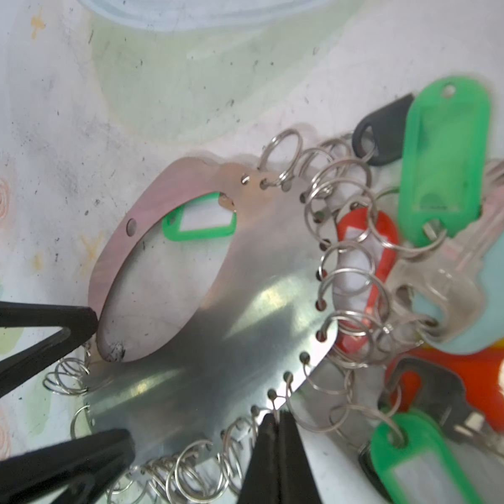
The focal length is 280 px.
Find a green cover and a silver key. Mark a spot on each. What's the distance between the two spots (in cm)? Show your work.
Green cover: pixel (449, 112), depth ≈ 8.8 cm
Silver key: pixel (441, 396), depth ≈ 8.7 cm
Difference in the image plane ≈ 8.2 cm
Depth difference = 8.8 - 8.7 = 0.1 cm
Distance = √(difference in the image plane² + depth difference²) = √(8.2² + 0.1²) = 8.2 cm
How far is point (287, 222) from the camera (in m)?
0.110
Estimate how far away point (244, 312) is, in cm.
11.7
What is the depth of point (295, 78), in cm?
11.6
